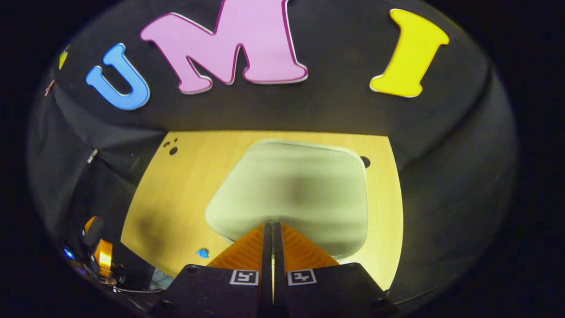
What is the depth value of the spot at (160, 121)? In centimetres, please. I'd estimate 58.0 centimetres.
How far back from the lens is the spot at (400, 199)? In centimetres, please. 43.5 centimetres, roughly.
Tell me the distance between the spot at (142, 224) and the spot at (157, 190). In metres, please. About 0.195 metres.
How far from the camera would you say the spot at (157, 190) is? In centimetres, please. Roughly 56.8 centimetres.
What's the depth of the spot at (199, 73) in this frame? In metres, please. I'd say 0.324 metres.
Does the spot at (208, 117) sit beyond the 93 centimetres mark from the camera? no
